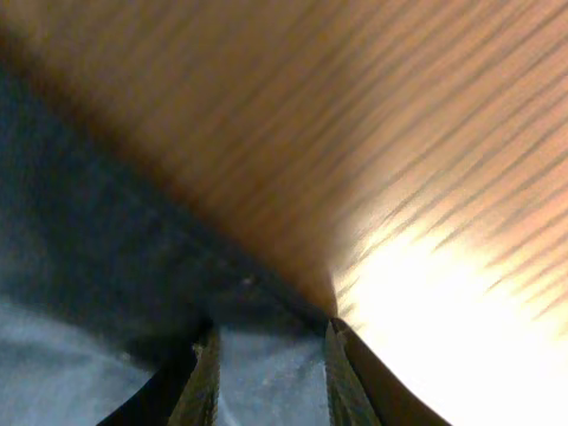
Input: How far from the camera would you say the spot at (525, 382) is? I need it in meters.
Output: 0.103
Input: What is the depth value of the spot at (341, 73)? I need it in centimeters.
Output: 7.8
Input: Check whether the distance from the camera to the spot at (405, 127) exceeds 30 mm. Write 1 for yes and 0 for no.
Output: 1
